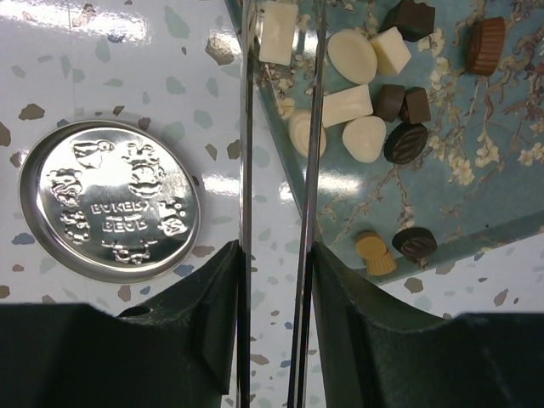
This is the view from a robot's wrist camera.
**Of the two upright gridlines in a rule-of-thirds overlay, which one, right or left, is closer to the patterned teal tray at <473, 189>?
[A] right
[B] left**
[A]

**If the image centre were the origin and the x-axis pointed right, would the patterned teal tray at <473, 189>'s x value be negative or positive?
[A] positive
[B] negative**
[A]

